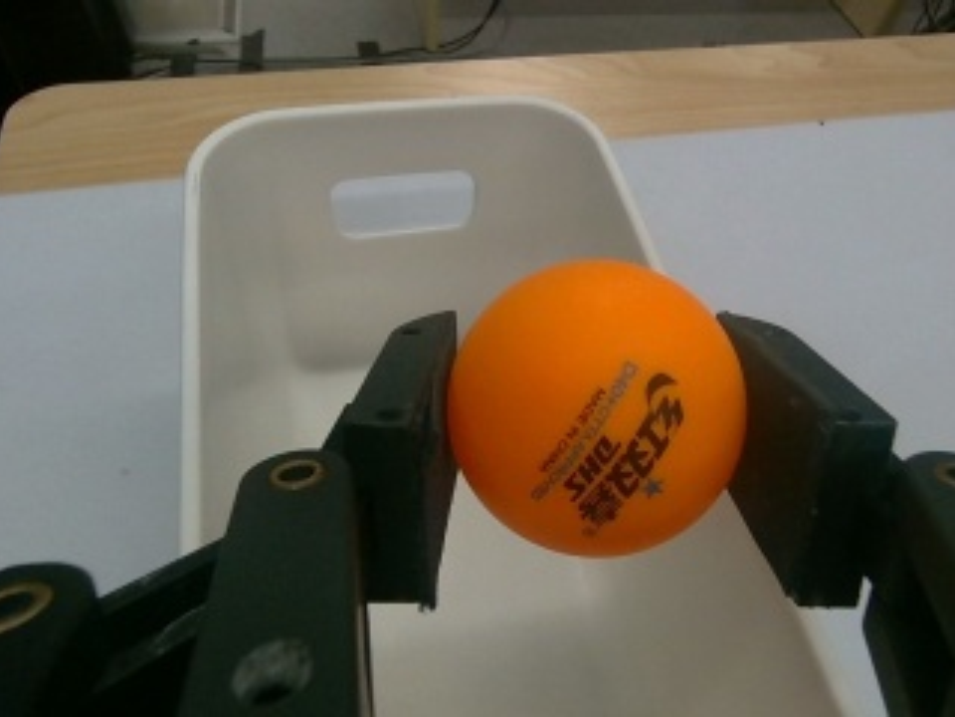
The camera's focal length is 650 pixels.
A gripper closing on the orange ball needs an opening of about 41 mm.
